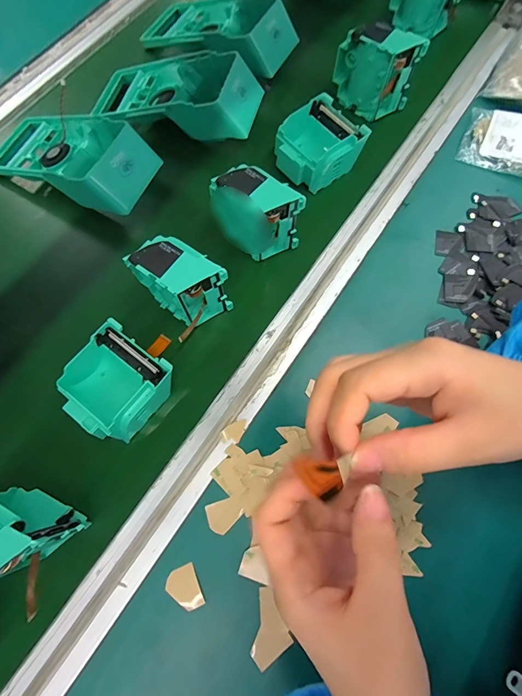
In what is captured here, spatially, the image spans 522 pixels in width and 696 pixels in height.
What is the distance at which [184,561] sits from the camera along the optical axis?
270mm

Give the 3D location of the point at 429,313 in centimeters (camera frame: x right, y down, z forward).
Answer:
(15.9, -3.3, 33.1)

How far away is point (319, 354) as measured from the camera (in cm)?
32.0

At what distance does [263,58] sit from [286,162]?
134mm

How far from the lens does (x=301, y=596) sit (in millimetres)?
161

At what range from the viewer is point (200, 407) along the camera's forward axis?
13.31 inches

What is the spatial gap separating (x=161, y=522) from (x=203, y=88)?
456 millimetres

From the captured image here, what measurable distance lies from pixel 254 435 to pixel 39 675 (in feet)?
0.751

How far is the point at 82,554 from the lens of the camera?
278mm

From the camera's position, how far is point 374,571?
15.4cm

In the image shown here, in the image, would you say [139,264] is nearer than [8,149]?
Yes

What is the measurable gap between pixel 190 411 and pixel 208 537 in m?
0.110

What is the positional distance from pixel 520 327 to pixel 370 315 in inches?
4.89

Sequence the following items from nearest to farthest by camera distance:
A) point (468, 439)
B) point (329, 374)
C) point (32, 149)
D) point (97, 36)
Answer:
point (468, 439)
point (329, 374)
point (32, 149)
point (97, 36)

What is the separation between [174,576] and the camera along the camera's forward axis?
0.266 meters

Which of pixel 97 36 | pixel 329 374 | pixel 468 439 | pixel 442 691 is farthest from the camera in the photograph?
pixel 97 36

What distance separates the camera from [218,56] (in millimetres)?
375

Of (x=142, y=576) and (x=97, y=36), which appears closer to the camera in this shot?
(x=142, y=576)

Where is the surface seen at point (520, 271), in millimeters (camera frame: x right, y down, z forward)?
(248, -74, 335)

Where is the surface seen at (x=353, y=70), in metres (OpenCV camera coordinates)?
(0.101, -0.305, 0.384)

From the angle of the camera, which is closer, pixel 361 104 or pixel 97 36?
pixel 361 104

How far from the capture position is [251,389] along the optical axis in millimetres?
310

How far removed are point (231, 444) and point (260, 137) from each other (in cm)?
34.8
